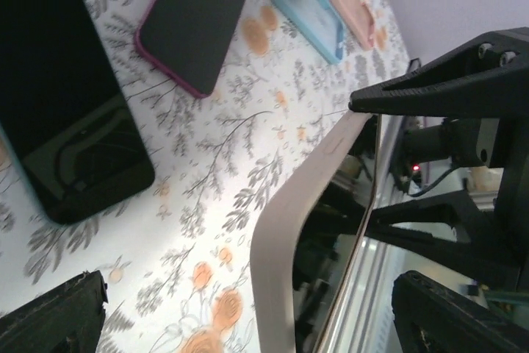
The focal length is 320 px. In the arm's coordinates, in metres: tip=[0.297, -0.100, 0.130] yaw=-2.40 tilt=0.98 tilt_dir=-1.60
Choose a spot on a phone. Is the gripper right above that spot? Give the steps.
Phone: at (27, 44)
Spot straight below the gripper: (248, 290)
Gap right in the picture ≈ -0.047 m
Gap up in the picture ≈ 0.116 m
Picture right, in the arm's axes = (cos(yaw), sin(yaw)) = (cos(-2.40), sin(-2.40)) = (-0.737, -0.675)
Picture up, in the arm's axes = (-sin(yaw), cos(yaw)) = (0.675, -0.737)
Move = gap right × picture right + gap up × picture up = -0.047 × (-0.737, -0.675) + 0.116 × (0.675, -0.737) = (0.113, -0.054) m
New position = tip + move = (0.297, -0.100) + (0.113, -0.054) = (0.410, -0.154) m
Length of the move = √(0.113² + (-0.054)²) = 0.125 m
Lined up (within 0.02 m)? 0.125 ≥ 0.02, so no
